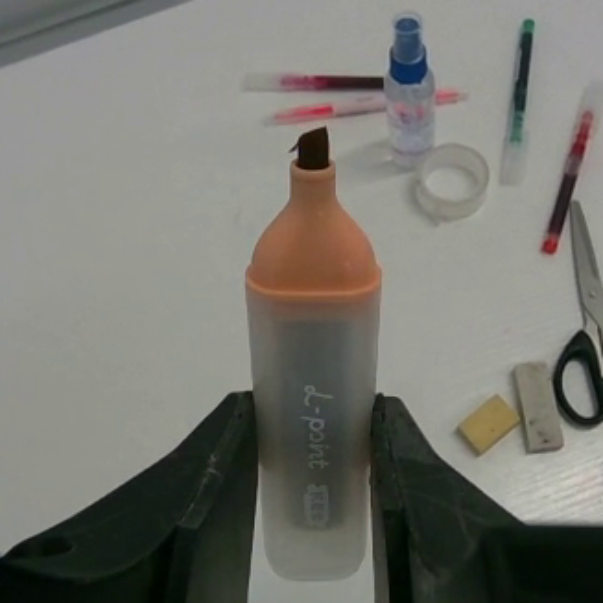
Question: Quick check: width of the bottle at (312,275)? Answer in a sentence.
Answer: That'd be about 22 millimetres.

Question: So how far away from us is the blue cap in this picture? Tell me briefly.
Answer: Roughly 419 millimetres.

